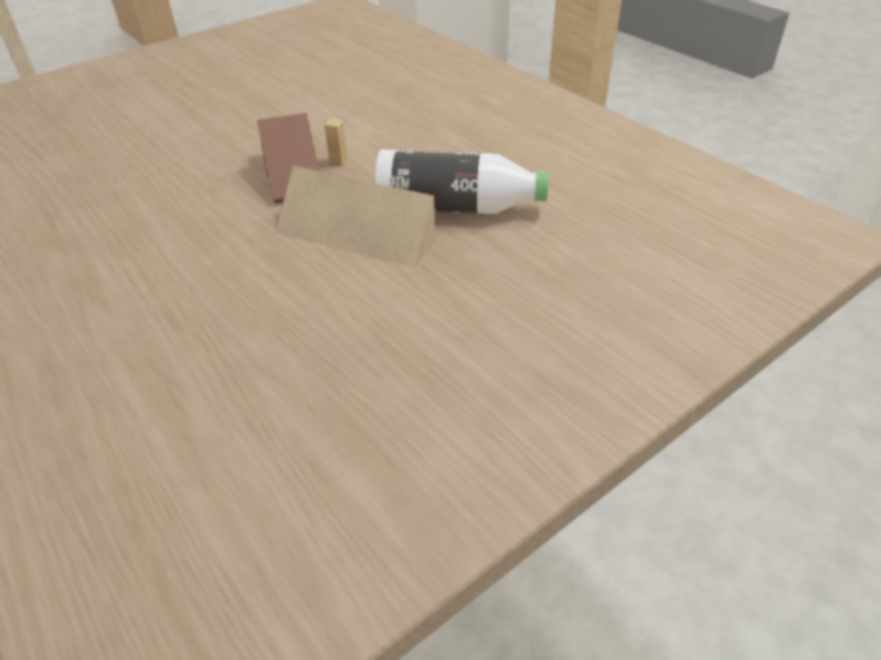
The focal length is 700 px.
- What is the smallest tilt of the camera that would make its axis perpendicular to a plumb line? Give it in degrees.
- 43°
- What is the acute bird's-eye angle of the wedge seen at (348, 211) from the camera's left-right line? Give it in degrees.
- 23°
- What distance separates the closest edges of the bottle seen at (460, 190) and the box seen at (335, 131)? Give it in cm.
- 7.5 cm
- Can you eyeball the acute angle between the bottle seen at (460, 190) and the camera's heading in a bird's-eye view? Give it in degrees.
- 82°
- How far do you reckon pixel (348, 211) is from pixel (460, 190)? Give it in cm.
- 11.2 cm
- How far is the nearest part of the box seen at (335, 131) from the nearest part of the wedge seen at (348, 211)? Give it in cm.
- 9.3 cm
